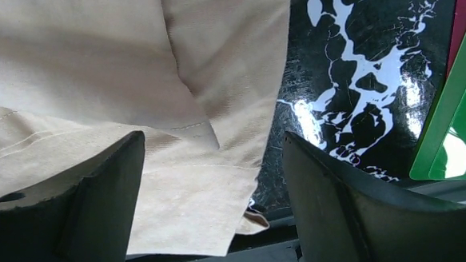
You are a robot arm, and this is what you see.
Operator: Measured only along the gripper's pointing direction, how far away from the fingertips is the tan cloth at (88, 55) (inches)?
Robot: 1.0
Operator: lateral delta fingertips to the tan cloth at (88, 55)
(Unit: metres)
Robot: 0.055 to the left
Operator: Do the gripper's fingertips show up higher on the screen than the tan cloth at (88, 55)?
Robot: no
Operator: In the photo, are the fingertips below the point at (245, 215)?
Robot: no
